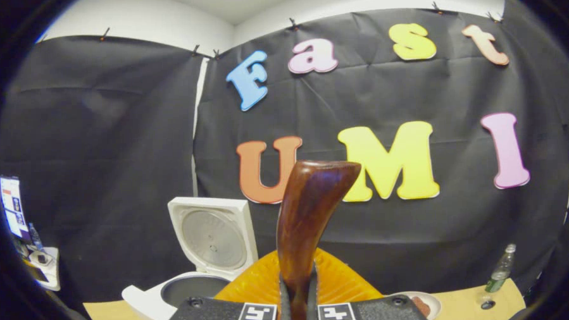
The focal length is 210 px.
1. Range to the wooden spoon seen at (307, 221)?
81 mm
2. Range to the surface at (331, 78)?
792 mm
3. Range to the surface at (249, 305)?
65 mm
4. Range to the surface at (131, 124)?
886 mm
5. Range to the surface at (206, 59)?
1208 mm
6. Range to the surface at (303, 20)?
1028 mm
